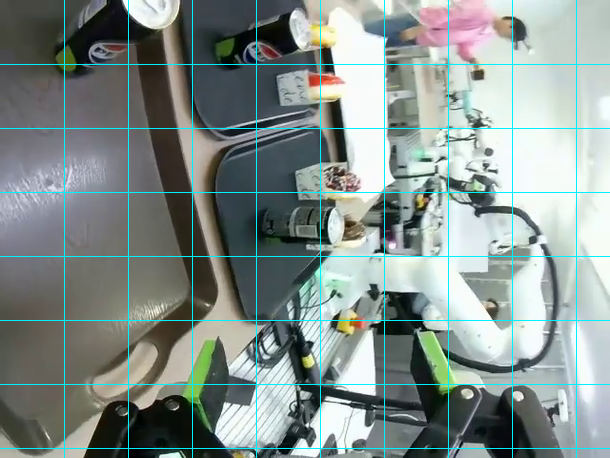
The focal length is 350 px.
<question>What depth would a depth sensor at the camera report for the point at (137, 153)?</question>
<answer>30.9 cm</answer>
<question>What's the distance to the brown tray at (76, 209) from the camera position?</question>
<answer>25.4 cm</answer>
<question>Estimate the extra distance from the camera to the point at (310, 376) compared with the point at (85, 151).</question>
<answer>70.6 cm</answer>
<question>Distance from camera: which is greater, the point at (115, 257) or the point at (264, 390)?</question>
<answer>The point at (264, 390)</answer>
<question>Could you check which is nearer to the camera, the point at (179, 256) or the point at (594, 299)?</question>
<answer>The point at (179, 256)</answer>
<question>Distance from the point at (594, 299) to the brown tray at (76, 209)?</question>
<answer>446.1 cm</answer>
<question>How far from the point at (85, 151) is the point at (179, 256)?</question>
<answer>15.5 cm</answer>
